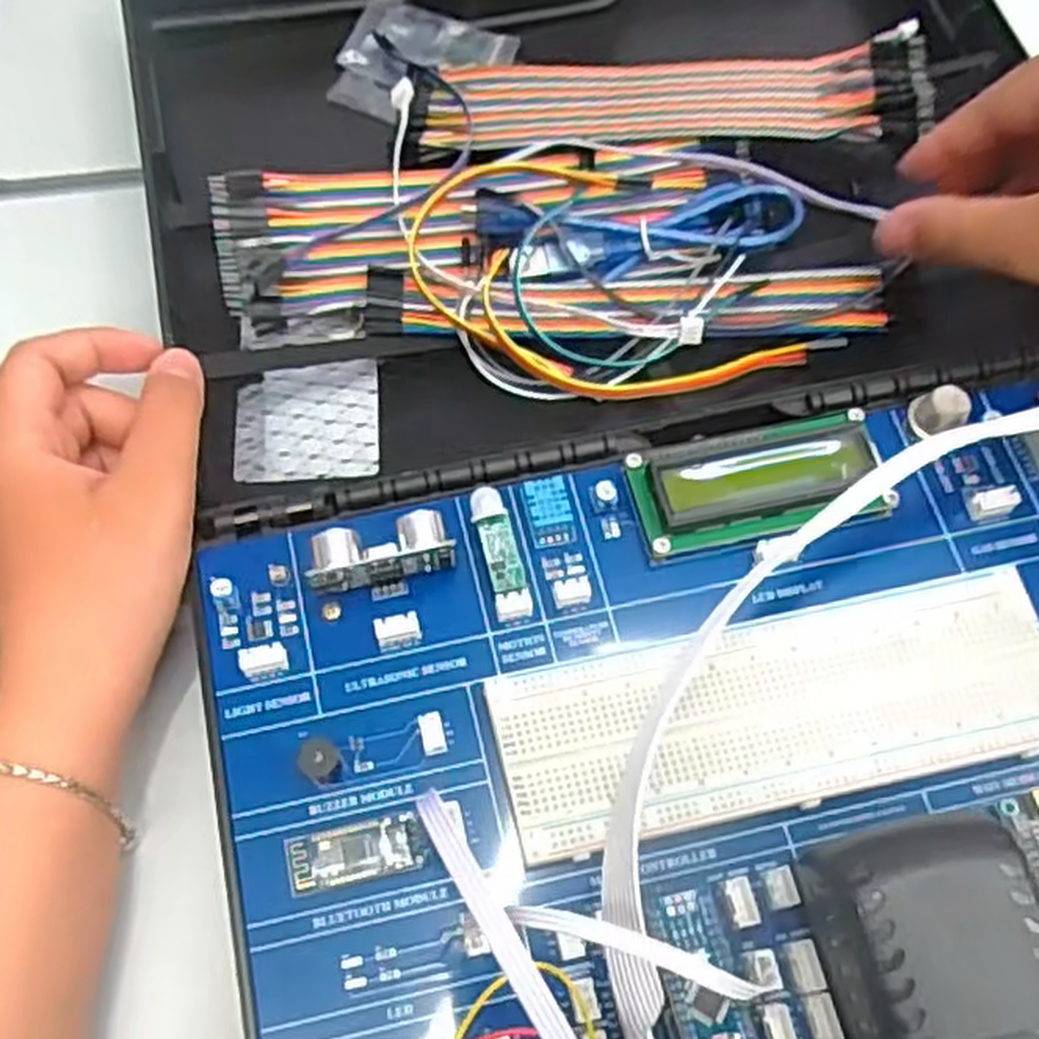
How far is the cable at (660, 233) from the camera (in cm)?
36.9
